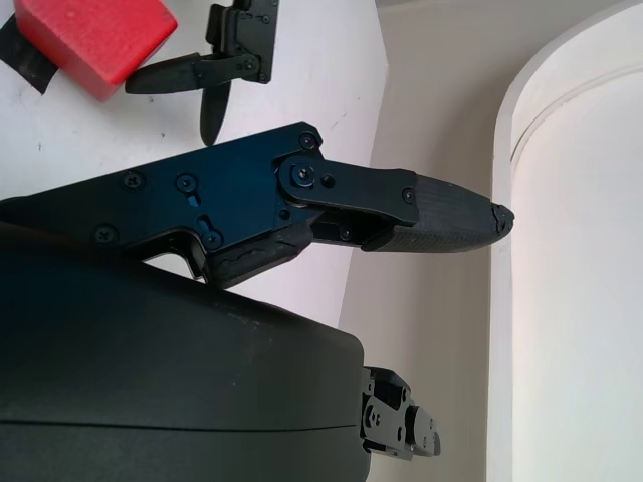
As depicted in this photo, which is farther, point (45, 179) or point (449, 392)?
point (449, 392)

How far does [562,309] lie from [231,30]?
857 mm

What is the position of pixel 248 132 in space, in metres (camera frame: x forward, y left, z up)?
(0.418, 0.086, 0.117)

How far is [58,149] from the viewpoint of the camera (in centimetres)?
22.8

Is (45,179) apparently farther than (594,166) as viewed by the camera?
No

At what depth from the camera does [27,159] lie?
0.696 ft

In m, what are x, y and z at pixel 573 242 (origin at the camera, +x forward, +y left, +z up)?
(0.890, -0.553, -0.001)

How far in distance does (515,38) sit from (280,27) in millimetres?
972

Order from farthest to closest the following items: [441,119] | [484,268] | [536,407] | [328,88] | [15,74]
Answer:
[441,119] → [484,268] → [536,407] → [328,88] → [15,74]

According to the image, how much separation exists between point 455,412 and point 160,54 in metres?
0.807

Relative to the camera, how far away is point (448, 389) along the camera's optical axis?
829mm

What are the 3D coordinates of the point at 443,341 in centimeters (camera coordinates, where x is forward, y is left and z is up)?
(87.4, -25.2, -22.2)

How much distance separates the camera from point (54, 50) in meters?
0.206

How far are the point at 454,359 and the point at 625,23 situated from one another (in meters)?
0.862

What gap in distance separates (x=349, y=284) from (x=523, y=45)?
854 mm

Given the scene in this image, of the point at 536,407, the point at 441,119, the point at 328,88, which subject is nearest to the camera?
the point at 328,88

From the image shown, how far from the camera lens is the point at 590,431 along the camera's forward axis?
724mm

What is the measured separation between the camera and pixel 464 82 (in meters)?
1.142

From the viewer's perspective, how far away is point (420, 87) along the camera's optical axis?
3.894 ft

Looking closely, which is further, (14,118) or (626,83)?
(626,83)

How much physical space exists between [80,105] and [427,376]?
31.76 inches

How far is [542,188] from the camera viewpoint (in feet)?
3.217

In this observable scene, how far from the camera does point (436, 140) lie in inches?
43.24
